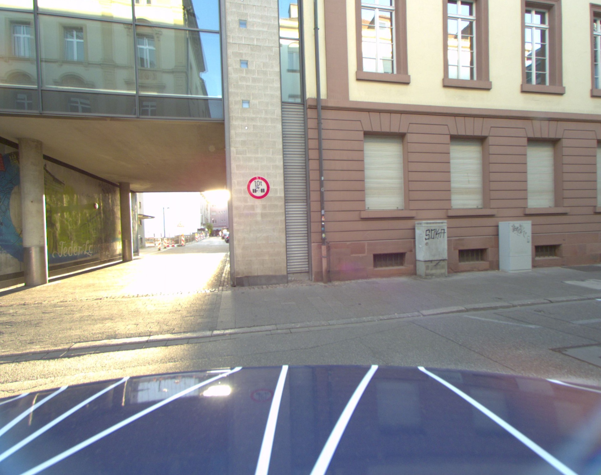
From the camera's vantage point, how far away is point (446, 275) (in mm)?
7389

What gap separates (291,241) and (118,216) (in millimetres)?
12270

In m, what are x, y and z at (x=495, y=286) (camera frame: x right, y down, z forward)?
(4.90, 1.23, 7.00)

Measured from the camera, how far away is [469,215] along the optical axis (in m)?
7.91

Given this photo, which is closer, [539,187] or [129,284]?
[129,284]

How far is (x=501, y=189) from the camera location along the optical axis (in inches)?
322

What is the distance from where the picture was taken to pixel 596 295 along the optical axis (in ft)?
20.4

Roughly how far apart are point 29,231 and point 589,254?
55.7 ft

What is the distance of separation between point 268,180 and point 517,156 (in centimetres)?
758

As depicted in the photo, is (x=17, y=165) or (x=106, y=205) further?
(x=106, y=205)

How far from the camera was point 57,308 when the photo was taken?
5456mm

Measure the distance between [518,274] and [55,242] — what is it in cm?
1505

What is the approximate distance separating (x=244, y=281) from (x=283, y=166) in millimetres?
3080

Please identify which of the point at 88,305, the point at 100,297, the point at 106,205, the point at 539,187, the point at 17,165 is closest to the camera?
the point at 88,305

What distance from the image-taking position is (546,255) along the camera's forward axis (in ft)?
29.0

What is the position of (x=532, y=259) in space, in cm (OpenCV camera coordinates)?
(703, 66, 850)

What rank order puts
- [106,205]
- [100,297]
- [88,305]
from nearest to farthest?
[88,305], [100,297], [106,205]

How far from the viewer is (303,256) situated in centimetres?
712

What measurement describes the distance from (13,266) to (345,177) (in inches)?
385

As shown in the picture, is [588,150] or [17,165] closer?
[17,165]

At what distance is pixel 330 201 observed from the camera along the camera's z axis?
6979 millimetres

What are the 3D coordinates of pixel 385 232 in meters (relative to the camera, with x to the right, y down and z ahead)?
(2.30, -0.16, 7.37)

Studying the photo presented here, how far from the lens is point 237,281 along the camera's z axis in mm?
6470
